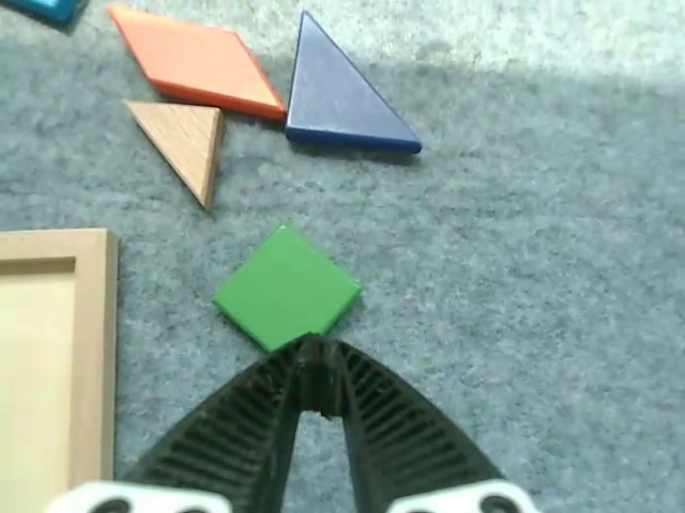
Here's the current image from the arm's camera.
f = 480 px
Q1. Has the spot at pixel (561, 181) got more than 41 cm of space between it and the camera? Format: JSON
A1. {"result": false}

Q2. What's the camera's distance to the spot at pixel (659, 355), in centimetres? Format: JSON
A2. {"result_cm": 16.8}

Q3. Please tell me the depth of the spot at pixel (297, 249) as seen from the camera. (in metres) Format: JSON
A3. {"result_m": 0.160}

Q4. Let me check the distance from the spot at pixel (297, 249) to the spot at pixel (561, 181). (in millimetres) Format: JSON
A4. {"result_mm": 100}

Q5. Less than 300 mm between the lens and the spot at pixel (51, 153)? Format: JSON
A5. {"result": true}

